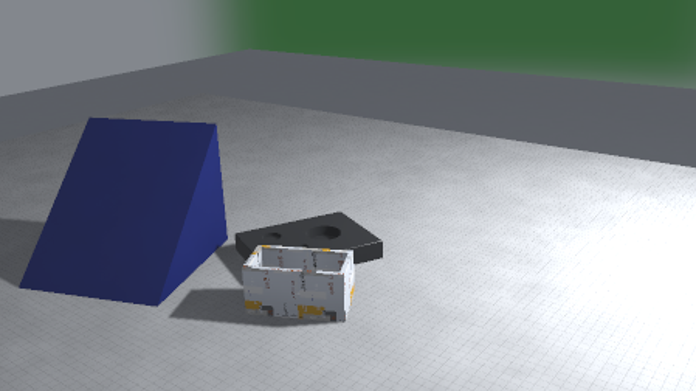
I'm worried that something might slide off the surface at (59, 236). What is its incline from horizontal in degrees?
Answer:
~40 deg
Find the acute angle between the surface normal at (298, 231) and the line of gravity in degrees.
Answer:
~1 deg
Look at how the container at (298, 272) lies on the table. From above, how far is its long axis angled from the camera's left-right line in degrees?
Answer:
~10 deg
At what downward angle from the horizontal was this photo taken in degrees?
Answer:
~20 deg
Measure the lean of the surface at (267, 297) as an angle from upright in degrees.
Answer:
~0 deg
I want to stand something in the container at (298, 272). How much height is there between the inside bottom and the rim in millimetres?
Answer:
~44 millimetres
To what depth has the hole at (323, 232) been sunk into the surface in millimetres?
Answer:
~12 millimetres
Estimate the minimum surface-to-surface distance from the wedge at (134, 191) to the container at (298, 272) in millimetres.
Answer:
~84 millimetres
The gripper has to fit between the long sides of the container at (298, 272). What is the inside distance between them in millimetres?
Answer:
~41 millimetres
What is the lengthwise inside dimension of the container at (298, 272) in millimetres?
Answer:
~84 millimetres
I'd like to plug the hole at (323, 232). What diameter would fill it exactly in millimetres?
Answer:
~39 millimetres
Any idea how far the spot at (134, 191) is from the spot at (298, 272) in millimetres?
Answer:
~225 millimetres
